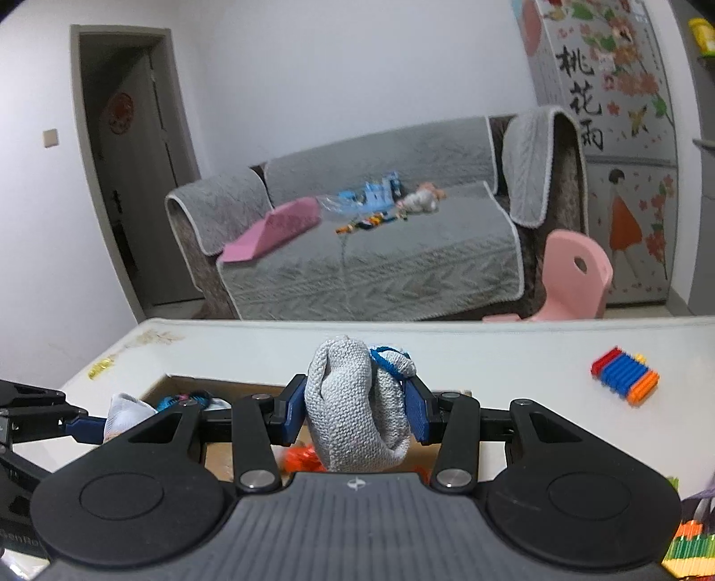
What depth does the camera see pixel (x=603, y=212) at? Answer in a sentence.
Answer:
It's roughly 889 millimeters from the lens.
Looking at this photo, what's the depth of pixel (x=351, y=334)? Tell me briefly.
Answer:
Looks like 432 millimeters.
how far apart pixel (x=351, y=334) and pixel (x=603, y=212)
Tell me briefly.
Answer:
Around 1038 millimeters, point to point.
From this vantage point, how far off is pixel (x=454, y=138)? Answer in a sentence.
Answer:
It's about 1270 millimeters away.
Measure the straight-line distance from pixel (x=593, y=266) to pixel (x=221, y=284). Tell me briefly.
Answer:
About 1338 millimeters.
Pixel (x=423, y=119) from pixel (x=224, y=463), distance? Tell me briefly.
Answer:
Just about 1569 millimeters.
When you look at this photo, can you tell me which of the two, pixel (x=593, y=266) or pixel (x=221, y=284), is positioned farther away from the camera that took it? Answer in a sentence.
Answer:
Pixel (x=221, y=284), it's more distant.
